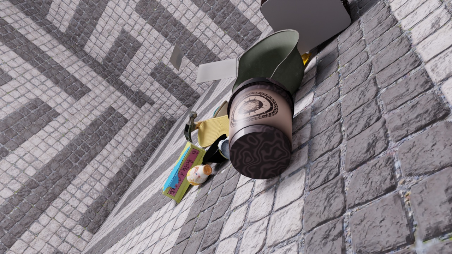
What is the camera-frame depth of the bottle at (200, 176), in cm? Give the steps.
Opposite edges: (186, 174), (211, 173)
Actual size across the line of sight ≈ 8.4 cm
Size in the image = √((211 - 186)² + (174 - 173)²) = 25 px
Focal length ≈ 320 px
Distance = focal length · actual size / size in the image = 320 · 8.4 / 25 = 107.5 cm
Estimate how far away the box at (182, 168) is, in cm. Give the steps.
Opposite edges: (197, 146), (169, 197)
Actual size across the line of sight ≈ 22.5 cm
Size in the image = √((197 - 169)² + (197 - 146)²) = 58 px
Distance = focal length · actual size / size in the image = 320 · 22.5 / 58 = 124.1 cm
